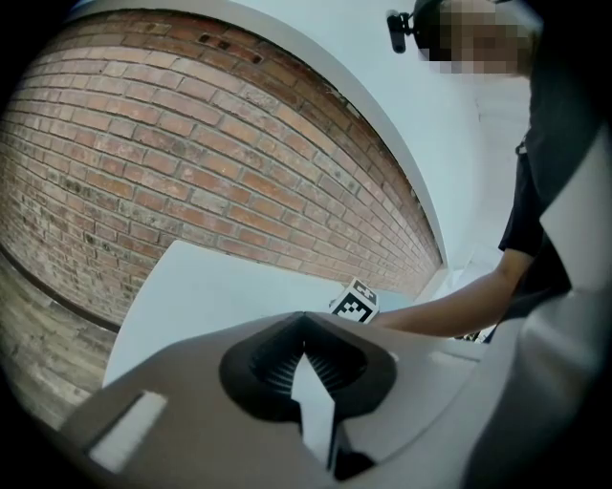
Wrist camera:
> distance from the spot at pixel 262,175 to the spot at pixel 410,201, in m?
0.86 meters.
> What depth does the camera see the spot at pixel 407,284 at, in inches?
55 inches.
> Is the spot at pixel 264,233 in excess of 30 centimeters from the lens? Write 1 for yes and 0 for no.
1
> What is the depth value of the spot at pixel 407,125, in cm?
36 centimeters.
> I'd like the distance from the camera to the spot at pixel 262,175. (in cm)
41 centimeters.
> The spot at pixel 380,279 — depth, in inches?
40 inches.
